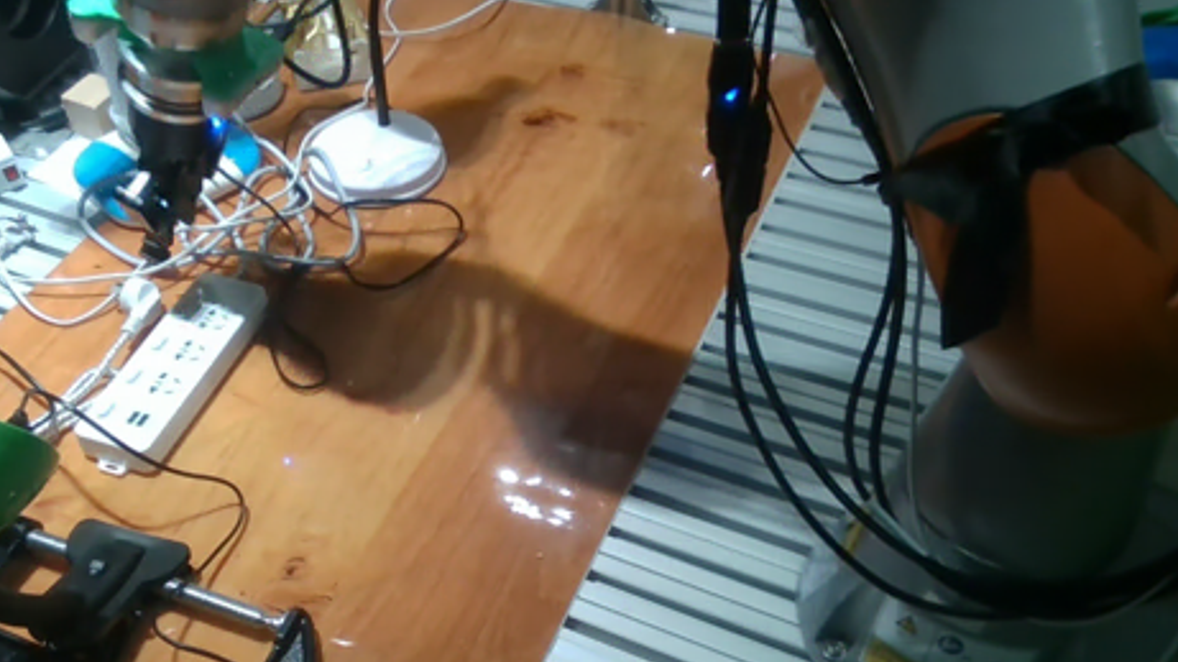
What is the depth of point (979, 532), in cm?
66.6
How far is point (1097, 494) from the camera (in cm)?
65.0
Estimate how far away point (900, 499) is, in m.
0.70
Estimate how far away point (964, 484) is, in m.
0.67
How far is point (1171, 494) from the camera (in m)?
0.66
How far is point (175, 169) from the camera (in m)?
0.97
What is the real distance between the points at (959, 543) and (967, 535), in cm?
0.7
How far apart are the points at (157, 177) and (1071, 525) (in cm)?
70.7
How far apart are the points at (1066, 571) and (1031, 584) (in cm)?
2.0
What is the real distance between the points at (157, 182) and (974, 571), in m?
0.68
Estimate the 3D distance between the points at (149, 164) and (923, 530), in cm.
64.5
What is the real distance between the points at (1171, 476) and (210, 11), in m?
0.67
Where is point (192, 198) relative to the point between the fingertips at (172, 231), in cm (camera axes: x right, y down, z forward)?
2.3, -2.7, -1.8
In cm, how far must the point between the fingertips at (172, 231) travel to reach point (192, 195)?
4.1
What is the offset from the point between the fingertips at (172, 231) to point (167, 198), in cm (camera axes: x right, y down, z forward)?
1.2, -1.6, -7.1
